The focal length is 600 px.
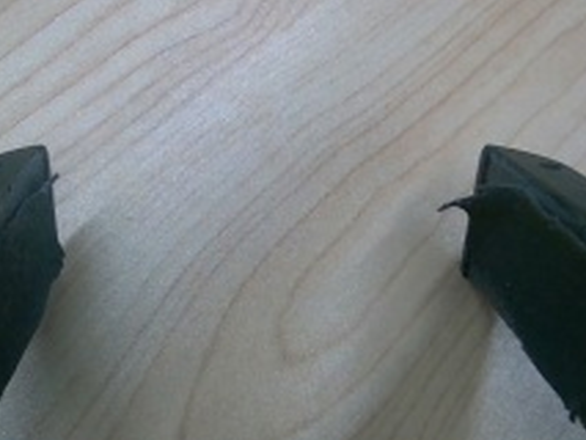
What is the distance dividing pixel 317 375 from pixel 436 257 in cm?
3.0

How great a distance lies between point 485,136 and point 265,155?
0.043 m

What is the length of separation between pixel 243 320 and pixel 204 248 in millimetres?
14

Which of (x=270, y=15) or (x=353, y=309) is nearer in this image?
(x=353, y=309)

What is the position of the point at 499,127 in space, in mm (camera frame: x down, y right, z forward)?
(-18, 40, 122)

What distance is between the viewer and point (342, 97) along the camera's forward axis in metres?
0.121

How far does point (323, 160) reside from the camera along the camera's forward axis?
4.51 inches

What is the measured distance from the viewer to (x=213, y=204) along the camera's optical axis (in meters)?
0.108

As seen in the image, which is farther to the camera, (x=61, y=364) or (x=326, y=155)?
(x=326, y=155)

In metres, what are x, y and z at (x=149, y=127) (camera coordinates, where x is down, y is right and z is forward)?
(-0.018, -0.028, 0.113)

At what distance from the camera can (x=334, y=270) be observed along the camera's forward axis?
0.106 meters

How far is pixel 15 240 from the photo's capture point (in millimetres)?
72

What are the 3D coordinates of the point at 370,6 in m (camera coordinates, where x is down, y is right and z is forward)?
(-0.047, 0.017, 0.132)

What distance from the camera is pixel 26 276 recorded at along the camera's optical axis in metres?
0.077

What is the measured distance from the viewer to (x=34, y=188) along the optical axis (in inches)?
3.17

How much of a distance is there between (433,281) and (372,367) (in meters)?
0.019

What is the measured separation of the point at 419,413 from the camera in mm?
99

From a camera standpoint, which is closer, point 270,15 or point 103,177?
point 103,177

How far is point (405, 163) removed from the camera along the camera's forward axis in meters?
0.117

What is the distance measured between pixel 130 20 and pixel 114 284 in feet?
0.192
